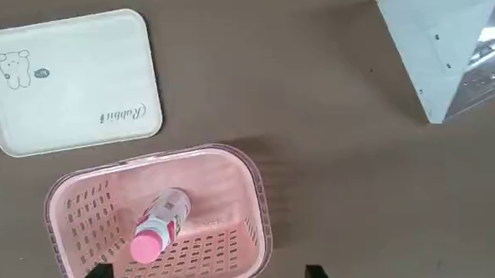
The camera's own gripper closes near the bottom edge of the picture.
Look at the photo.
Query: Forward gap along the gripper's pointing direction between gripper tips and the bottle at column 158, row 225?
a: 6.0 cm b: 57.0 cm c: 27.0 cm d: 12.8 cm
Result: c
Query: Say whether the pink basket at column 248, row 202 is less than 16 cm from the pincer tips.
a: No b: Yes
Result: a
Query: How much do the fingers need to go left or right to get in line with the bottle at column 158, row 225?
a: 9.0 cm left b: 9.0 cm right
Result: a
